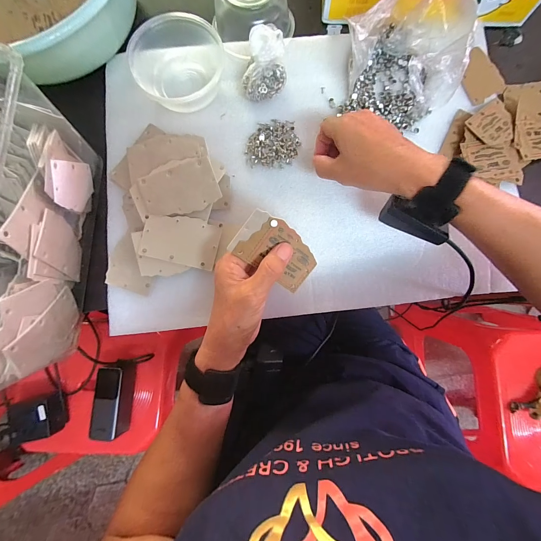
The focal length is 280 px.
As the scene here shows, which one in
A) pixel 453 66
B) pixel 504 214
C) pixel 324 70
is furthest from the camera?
pixel 324 70

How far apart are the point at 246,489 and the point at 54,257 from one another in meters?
0.280

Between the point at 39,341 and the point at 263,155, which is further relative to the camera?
the point at 263,155

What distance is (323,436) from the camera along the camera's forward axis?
10.37 inches

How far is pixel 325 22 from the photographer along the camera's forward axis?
1.196ft

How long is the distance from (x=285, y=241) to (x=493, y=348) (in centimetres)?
62.6

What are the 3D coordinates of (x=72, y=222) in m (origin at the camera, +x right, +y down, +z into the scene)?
(-0.236, -0.060, 0.349)

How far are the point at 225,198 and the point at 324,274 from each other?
0.511 feet

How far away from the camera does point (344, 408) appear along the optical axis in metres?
0.307

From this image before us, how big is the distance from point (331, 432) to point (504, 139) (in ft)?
1.317

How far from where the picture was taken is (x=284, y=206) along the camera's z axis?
0.344 meters

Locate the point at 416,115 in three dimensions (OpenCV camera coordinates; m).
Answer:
(0.192, -0.203, 0.337)

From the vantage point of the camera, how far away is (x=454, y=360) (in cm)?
103.8

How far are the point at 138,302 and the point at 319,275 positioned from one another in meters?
0.219

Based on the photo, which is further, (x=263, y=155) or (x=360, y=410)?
(x=263, y=155)

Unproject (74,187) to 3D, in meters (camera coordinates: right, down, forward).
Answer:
(-0.217, -0.095, 0.321)

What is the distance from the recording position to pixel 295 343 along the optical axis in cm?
43.4

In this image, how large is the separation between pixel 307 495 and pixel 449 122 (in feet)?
1.419

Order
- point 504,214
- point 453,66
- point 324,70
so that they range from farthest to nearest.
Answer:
point 324,70, point 453,66, point 504,214

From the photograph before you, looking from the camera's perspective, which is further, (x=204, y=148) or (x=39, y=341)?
(x=204, y=148)

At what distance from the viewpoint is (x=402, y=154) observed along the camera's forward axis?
0.233 metres

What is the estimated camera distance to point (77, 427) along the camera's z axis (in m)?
0.645

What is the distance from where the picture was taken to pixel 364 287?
332mm
